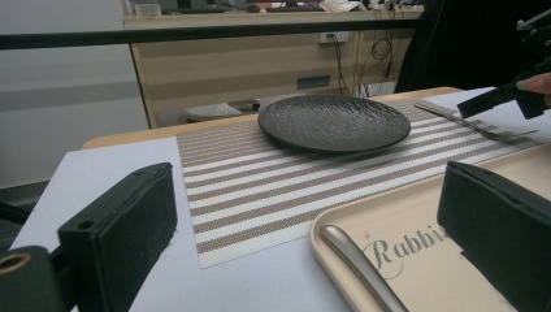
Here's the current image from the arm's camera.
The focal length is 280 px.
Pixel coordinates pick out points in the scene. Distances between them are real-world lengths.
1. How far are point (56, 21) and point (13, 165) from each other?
roughly 65.0 cm
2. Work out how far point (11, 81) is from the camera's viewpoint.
roughly 108.0 cm
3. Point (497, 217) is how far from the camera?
roughly 7.0 cm
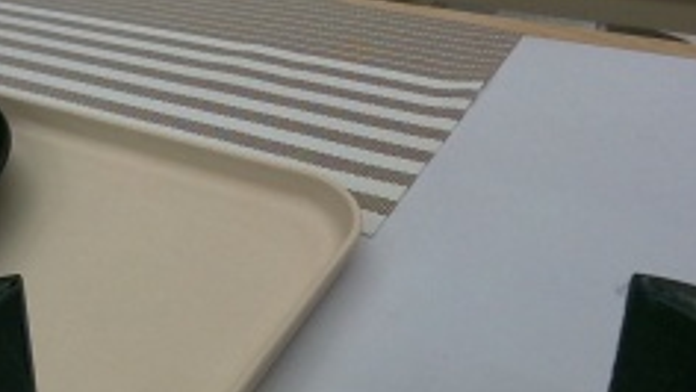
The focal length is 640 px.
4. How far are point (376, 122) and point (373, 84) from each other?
roughly 4.5 cm
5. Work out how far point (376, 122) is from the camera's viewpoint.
roughly 31.6 cm
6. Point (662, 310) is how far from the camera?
roughly 8.9 cm
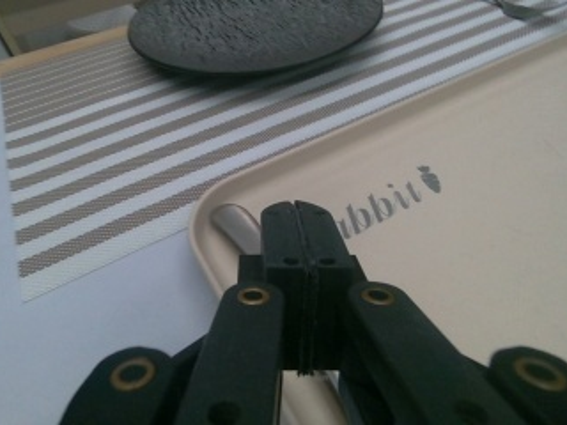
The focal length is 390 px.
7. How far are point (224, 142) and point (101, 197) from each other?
roughly 7.8 cm
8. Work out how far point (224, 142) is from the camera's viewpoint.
roughly 23.5 cm
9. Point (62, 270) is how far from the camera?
roughly 17.5 cm
